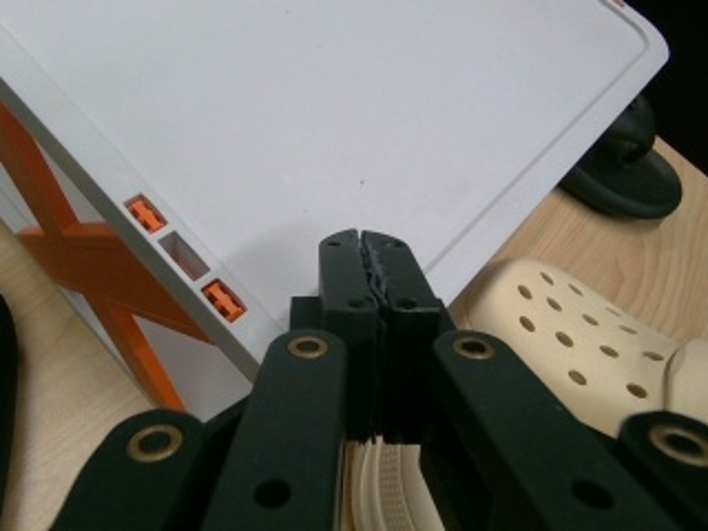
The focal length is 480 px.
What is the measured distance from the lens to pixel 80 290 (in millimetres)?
191

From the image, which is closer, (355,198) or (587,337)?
(355,198)

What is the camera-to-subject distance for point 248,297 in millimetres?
103

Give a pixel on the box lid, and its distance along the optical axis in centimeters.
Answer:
[319,122], 13.8 centimeters

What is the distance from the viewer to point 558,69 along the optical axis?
19.1cm

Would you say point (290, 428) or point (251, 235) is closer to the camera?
point (290, 428)

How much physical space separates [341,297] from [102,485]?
4.4 cm

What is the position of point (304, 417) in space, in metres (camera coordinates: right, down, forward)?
(-0.006, 0.019, 0.058)

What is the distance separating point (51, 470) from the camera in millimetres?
212

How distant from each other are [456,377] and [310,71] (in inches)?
4.39

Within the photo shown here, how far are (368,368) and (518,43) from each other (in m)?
0.16

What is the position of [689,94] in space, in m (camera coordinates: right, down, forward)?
(0.371, -0.191, 0.565)

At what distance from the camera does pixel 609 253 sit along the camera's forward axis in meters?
0.41

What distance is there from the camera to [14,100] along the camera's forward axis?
108 mm

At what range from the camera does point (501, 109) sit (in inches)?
6.63

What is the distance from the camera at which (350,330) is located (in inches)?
3.07

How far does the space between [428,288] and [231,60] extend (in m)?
0.10

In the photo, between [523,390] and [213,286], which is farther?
[213,286]
